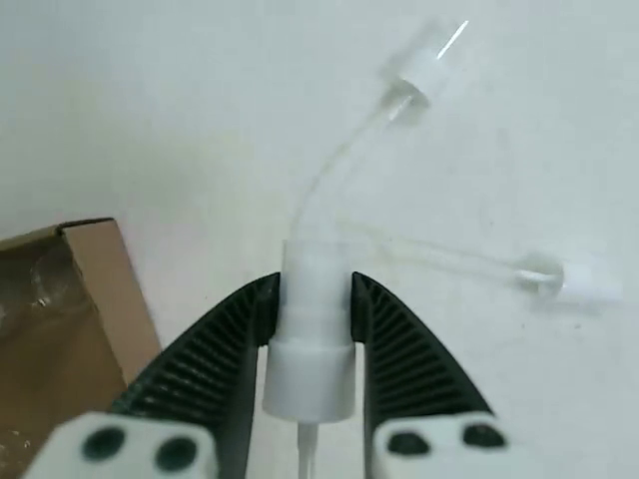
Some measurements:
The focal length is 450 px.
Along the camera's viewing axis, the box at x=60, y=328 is 0.257 metres out.
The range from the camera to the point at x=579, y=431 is 0.259 metres.
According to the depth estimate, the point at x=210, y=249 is 0.252 metres from the camera.
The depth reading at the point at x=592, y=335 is 0.253 metres.
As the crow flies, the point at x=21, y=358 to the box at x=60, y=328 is 0.029 metres.
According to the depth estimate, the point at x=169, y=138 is 0.245 metres from the camera.
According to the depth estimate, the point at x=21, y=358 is 0.258 metres from the camera.
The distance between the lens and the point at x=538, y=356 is 0.255 metres.
